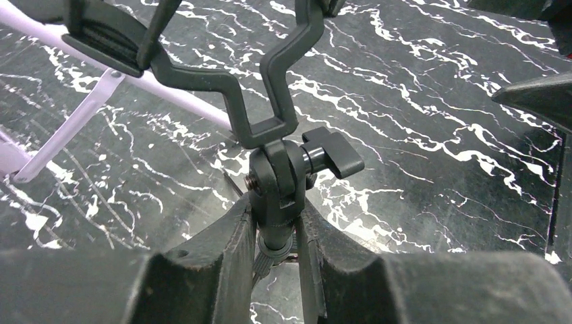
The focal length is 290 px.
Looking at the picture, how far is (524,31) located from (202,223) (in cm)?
55.2

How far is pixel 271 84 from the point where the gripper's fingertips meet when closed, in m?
0.07

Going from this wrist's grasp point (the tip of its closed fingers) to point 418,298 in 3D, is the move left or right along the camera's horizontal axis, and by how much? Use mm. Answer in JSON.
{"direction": "right", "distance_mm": 17}

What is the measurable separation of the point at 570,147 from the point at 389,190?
0.26 m

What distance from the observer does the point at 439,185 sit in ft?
1.05

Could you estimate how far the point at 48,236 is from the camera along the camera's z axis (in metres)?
0.26

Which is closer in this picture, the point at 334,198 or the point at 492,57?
the point at 334,198

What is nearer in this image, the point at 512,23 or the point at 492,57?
the point at 492,57

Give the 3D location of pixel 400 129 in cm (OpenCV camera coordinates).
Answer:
(14.3, -4.2, 34.7)

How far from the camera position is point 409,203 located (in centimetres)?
30.8

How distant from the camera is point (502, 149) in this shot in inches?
13.76

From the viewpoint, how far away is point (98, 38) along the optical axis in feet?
0.26

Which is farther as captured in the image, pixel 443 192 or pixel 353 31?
pixel 353 31

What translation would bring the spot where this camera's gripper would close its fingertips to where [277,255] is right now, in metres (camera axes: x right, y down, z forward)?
(0.001, 0.029, 0.000)

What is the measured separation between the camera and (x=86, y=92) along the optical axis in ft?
1.08

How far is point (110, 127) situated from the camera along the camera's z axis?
31.2 cm

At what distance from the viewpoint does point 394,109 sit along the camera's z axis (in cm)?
36.0

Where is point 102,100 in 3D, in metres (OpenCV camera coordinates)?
(-0.120, -0.043, 0.195)

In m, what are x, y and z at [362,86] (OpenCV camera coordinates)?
(0.104, -0.099, 0.370)

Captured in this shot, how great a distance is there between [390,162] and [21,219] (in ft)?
1.22

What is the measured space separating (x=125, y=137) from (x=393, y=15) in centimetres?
40.7

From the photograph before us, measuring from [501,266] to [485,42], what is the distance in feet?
1.71

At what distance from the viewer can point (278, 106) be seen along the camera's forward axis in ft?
0.33

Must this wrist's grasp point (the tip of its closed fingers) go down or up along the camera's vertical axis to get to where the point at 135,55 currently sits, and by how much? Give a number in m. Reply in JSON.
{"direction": "up", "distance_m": 0.049}

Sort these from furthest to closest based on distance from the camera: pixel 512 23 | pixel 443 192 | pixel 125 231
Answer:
1. pixel 512 23
2. pixel 443 192
3. pixel 125 231

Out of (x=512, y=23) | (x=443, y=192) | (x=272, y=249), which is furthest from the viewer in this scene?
(x=512, y=23)

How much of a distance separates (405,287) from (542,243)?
38.4cm
